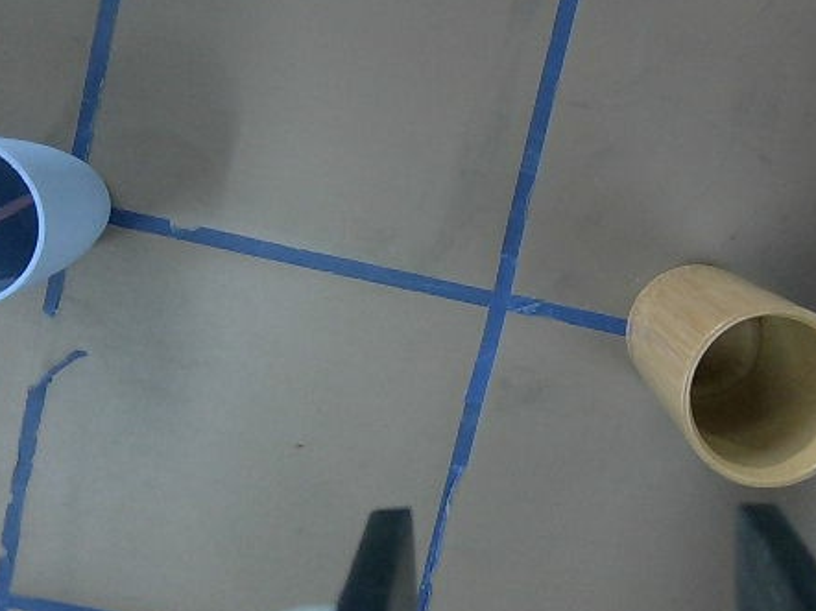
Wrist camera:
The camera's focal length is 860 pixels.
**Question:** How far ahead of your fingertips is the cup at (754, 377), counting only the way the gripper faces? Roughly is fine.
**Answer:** It's 12 inches.

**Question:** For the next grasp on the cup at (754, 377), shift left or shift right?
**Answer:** The answer is right.

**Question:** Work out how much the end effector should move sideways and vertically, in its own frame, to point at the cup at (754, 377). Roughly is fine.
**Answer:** Move 5 inches right and 2 inches down.

